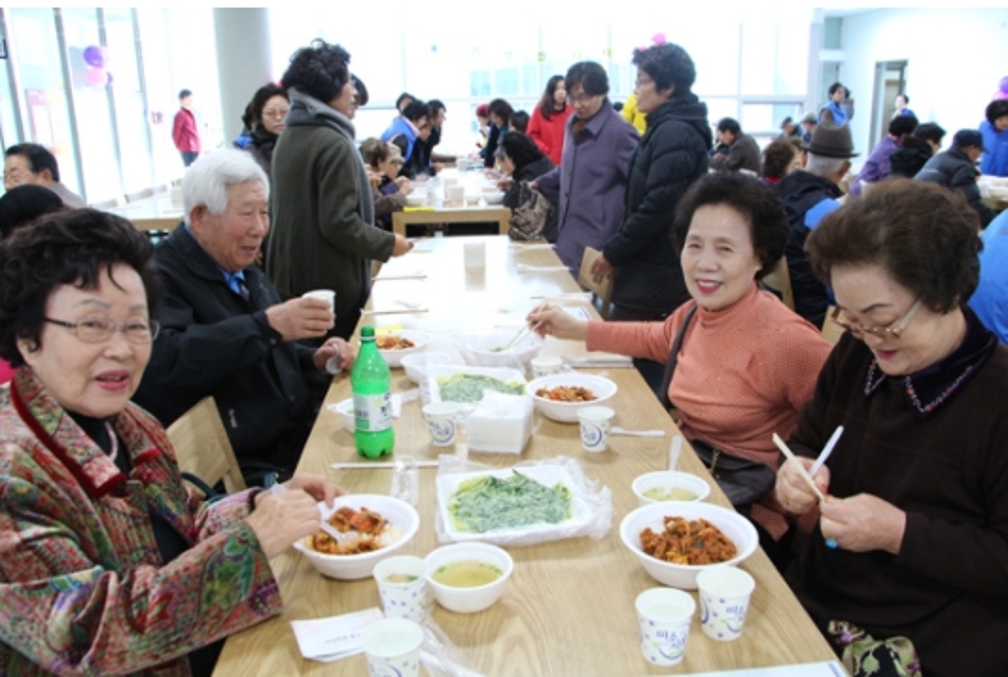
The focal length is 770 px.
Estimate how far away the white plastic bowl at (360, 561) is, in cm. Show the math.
Endpoints: (323, 574), (399, 499)
Physical span ~ 17.7 cm
Span in the image = sqrt((399 - 323)**2 + (574 - 499)**2) = 107 px
Distance = focal length * physical span / span in the image = 770 * 17.7 / 107 = 127.4 cm
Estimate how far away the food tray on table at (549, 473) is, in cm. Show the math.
Endpoints: (436, 511), (611, 494)
Physical span ~ 32.9 cm
Span in the image = sqrt((611 - 436)**2 + (511 - 494)**2) = 176 px
Distance = focal length * physical span / span in the image = 770 * 32.9 / 176 = 143.9 cm
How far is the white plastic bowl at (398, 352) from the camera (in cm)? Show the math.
Endpoints: (375, 342), (430, 342)
Physical span ~ 16.8 cm
Span in the image = 430 - 375 = 55 px
Distance = focal length * physical span / span in the image = 770 * 16.8 / 55 = 235.2 cm
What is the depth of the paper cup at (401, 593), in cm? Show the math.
Endpoints: (401, 555), (401, 618)
Physical span ~ 9.2 cm
Span in the image = 618 - 555 = 63 px
Distance = focal length * physical span / span in the image = 770 * 9.2 / 63 = 112.4 cm
